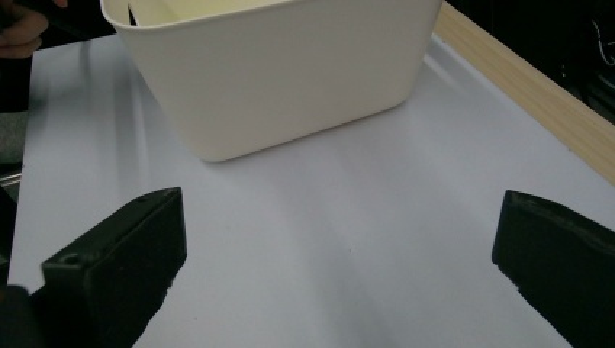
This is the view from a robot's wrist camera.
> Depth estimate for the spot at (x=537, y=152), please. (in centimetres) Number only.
30.5
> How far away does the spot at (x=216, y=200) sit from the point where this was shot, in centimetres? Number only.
28.6
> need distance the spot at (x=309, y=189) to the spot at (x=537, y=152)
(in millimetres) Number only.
225
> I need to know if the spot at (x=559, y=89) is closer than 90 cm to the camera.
Yes
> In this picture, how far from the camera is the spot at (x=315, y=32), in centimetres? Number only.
22.0
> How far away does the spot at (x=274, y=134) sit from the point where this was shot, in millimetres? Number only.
295
